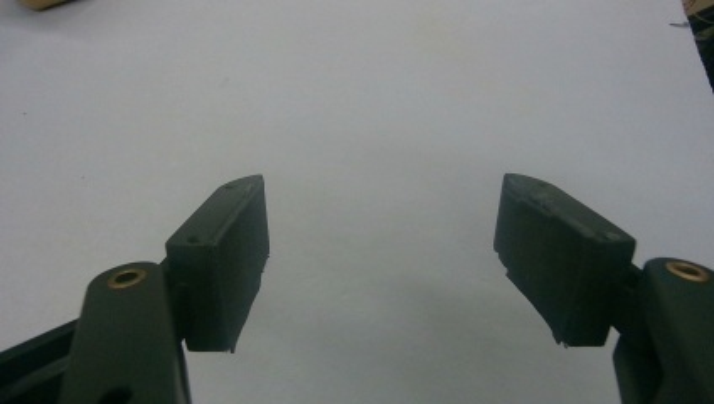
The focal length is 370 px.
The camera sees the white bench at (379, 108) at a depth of 18.0 centimetres.
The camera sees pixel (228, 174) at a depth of 16.2 centimetres.
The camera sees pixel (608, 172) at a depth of 15.5 centimetres.
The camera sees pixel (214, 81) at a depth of 19.6 centimetres.
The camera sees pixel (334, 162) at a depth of 16.3 centimetres.
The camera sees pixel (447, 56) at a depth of 20.0 centimetres.
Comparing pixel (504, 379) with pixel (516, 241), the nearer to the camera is pixel (516, 241).
